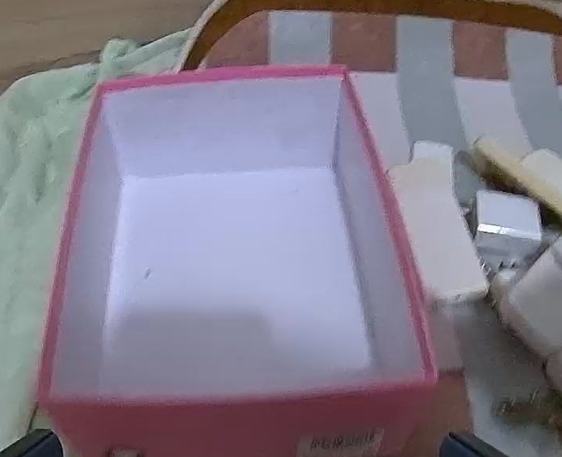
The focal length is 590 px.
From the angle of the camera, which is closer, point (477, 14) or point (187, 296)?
point (187, 296)

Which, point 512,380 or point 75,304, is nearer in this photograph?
point 75,304

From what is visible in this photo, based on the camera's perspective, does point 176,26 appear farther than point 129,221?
Yes

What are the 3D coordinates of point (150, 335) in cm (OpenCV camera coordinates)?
(-9.4, 7.7, 41.7)

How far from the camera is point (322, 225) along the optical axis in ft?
1.607

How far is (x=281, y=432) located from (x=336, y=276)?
175 mm

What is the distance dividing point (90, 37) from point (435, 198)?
40.2cm

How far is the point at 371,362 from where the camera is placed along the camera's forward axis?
1.313 ft

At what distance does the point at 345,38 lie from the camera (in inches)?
23.59

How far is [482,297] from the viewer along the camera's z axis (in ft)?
1.431

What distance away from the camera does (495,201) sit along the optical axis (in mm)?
473

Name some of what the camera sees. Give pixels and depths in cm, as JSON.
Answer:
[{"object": "silver-grey cube adapter", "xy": [507, 217], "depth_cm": 46.1}, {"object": "long flat white bar-shaped block", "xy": [435, 229], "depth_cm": 46.3}]

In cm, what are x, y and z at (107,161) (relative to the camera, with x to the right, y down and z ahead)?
(-13.9, -5.6, 46.6)

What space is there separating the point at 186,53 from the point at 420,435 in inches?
17.13

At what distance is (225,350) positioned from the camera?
0.407m

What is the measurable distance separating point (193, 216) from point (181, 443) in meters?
0.232

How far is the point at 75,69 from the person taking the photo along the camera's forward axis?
620mm

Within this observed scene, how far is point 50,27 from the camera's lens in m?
0.590
